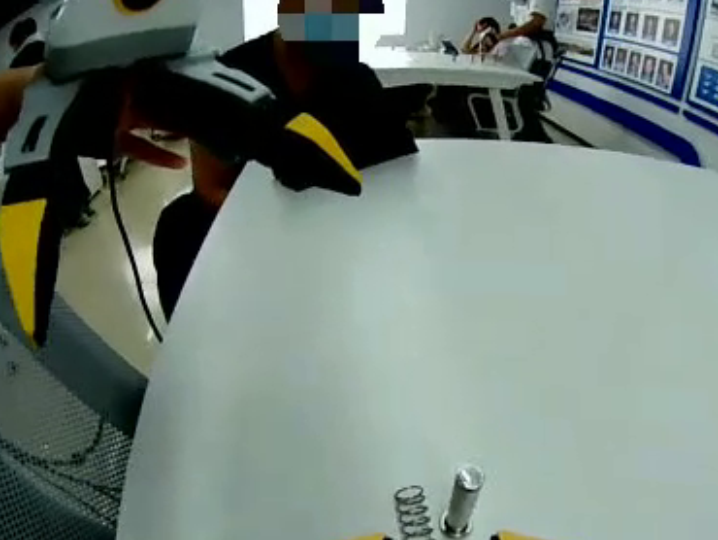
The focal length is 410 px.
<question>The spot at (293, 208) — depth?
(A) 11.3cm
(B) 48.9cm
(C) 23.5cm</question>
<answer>(B)</answer>
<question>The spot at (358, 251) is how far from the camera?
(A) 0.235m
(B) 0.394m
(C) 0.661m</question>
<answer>(B)</answer>
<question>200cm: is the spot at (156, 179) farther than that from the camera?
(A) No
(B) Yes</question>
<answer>(B)</answer>
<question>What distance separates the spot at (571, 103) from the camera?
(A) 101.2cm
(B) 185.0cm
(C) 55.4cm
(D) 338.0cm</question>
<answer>(D)</answer>
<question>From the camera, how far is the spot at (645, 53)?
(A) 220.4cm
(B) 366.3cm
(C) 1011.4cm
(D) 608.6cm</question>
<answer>(A)</answer>
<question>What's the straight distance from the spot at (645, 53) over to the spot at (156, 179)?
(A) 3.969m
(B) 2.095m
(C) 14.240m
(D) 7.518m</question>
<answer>(A)</answer>
